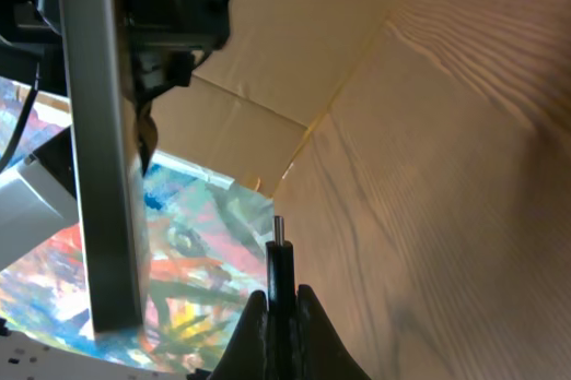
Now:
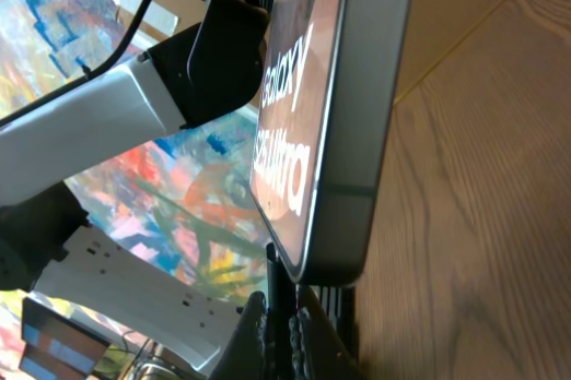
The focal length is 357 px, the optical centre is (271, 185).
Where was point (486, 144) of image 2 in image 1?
[389, 160]
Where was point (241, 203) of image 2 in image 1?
[188, 253]
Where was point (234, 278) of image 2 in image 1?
[200, 330]
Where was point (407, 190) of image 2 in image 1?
[334, 213]
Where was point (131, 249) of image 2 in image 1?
[82, 328]
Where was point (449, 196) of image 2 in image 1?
[368, 213]
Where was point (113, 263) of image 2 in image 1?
[41, 367]
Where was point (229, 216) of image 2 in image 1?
[179, 269]
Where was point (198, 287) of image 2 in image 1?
[164, 348]
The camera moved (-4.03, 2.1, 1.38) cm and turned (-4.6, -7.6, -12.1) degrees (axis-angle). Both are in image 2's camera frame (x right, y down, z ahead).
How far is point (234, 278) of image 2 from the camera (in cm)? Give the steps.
Same point in image 1: (200, 330)
Lens distortion: small
With the camera's turn undone = (200, 330) rotated by (4.6, 7.6, 12.1) degrees = (225, 283)
Shift in x = 225 − 234 = -9 px, too small to triangulate
Depth by eye ≈ 134.9 cm
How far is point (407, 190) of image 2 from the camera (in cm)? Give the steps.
Same point in image 1: (334, 213)
Lens distortion: small
With the camera's turn undone = (334, 213) rotated by (4.6, 7.6, 12.1) degrees = (379, 203)
Shift in x = 379 − 407 = -28 px
Pixels from centre = 379 − 271 = 108 px
Depth = (focal length × move right − pixels from centre × move ahead) / shift = (357 × (-4.03) − 108 × 1.38) / (-28) = (-1438.71 − 149.04) / (-28) = -1587.75 / (-28) = 56.7 cm
